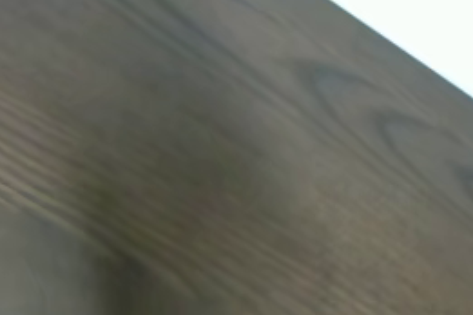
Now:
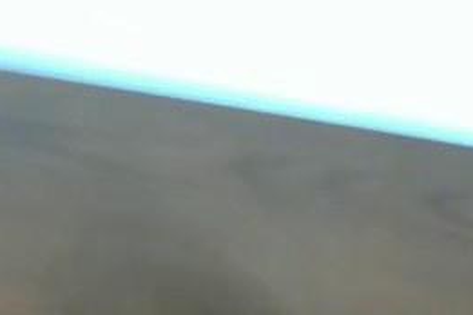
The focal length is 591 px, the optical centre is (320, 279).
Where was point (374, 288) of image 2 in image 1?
[381, 247]
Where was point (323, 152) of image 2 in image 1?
[386, 93]
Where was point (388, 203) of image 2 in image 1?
[424, 168]
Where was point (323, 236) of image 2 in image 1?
[356, 179]
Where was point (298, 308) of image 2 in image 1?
[310, 242]
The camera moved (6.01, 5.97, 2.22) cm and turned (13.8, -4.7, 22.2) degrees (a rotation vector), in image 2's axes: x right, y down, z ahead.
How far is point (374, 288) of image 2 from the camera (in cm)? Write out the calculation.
Match in image 1: (381, 247)
Lens distortion: small
With the camera's turn undone = (381, 247) rotated by (-13.8, 4.7, -22.2) degrees = (441, 357)
Parallax in y = 357 − 288 = 69 px
Pixels from centre = 357 − 279 = 78 px
Depth = (focal length × move down − pixels from centre × move ahead) / parallax = (591 × 5.97 − 78 × 2.22) / 69 = (3528.27 − 173.16) / 69 = 3355.11 / 69 = 48.6 cm
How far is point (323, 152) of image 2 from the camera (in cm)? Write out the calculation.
Match in image 1: (386, 93)
Lens distortion: small
With the camera's turn undone = (386, 93) rotated by (-13.8, 4.7, -22.2) degrees = (384, 217)
Parallax in y = 217 − 152 = 65 px
Pixels from centre = 217 − 279 = -62 px
Depth = (focal length × move down − pixels from centre × move ahead) / parallax = (591 × 5.97 − (-62) × 2.22) / 65 = (3528.27 − (-137.64)) / 65 = 3665.91 / 65 = 56.4 cm
